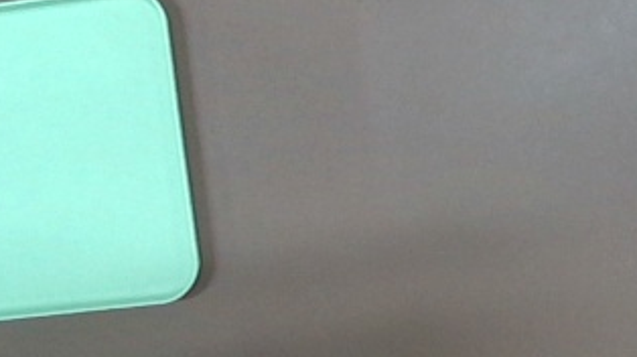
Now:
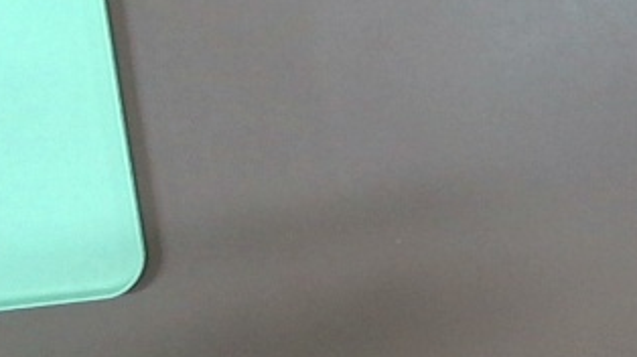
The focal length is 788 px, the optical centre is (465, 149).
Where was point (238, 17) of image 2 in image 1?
[291, 37]
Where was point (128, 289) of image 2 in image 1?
[182, 295]
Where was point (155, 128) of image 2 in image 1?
[211, 142]
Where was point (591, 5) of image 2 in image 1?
[627, 25]
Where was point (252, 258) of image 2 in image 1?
[300, 267]
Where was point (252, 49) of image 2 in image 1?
[303, 68]
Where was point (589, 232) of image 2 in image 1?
[625, 245]
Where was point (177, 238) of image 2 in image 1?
[229, 247]
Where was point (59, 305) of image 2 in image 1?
[117, 309]
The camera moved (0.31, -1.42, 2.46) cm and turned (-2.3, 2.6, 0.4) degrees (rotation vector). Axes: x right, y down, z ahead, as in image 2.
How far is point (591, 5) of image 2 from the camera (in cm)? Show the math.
Same point in image 1: (627, 25)
Lens distortion: small
With the camera's turn undone = (627, 25) rotated by (2.3, -2.6, -0.4) degrees = (590, -7)
Disparity in y = -7 - 5 = -12 px
Pixels from centre = -7 - 149 = -156 px
Depth = (focal length * move down - pixels from centre * move ahead) / disparity = (788 * (-1.42) - (-156) * 2.46) / (-12) = (-1118.96 - (-383.76)) / (-12) = -735.2 / (-12) = 61.3 cm
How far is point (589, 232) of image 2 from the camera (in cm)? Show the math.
Same point in image 1: (625, 245)
Lens distortion: small
With the camera's turn undone = (625, 245) rotated by (2.3, -2.6, -0.4) degrees = (588, 211)
Disparity in y = 211 - 232 = -21 px
Pixels from centre = 211 - 149 = 62 px
Depth = (focal length * move down - pixels from centre * move ahead) / disparity = (788 * (-1.42) - 62 * 2.46) / (-21) = (-1118.96 - 152.52) / (-21) = -1271.48 / (-21) = 60.5 cm
